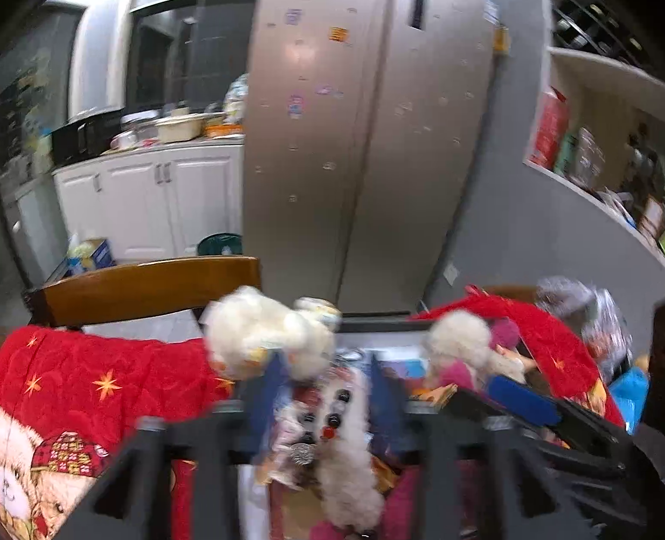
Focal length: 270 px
camera-nearest of pixel (179, 91) and pixel (442, 203):
Pixel (442, 203)
depth reading for pixel (284, 277):
115 centimetres
estimated depth of pixel (246, 153):
82 centimetres
pixel (198, 85) behind pixel (419, 207) (depth):
18 centimetres
depth reading for pixel (150, 316):
36 centimetres
